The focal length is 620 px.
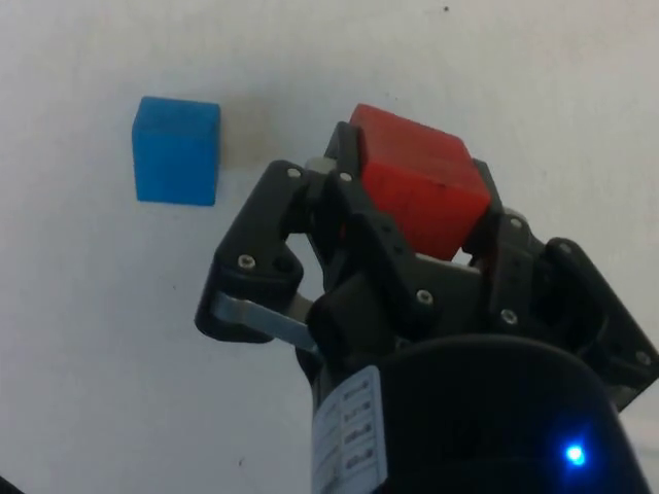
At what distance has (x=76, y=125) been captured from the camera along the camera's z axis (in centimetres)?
41.9

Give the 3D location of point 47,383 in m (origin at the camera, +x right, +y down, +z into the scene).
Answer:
(-0.255, 0.113, 0.568)

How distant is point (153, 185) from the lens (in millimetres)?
393

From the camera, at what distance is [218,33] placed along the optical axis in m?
0.389

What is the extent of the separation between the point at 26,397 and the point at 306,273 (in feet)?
0.957

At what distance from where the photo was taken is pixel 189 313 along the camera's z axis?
528 mm

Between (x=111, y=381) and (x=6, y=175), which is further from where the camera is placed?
(x=111, y=381)

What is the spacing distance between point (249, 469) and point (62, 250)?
32.2cm

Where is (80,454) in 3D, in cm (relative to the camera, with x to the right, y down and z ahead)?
(-25.1, 19.7, 63.3)

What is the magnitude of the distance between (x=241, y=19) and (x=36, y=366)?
0.359 meters

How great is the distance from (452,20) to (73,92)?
0.245 metres

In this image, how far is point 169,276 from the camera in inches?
19.77

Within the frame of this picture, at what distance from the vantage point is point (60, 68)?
39.6 centimetres

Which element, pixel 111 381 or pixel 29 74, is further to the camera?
pixel 111 381

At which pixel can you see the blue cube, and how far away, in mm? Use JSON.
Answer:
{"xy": [177, 151], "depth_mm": 379}

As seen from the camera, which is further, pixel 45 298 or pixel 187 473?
pixel 187 473

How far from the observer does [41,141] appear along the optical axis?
0.425 meters

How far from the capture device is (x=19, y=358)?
547 millimetres
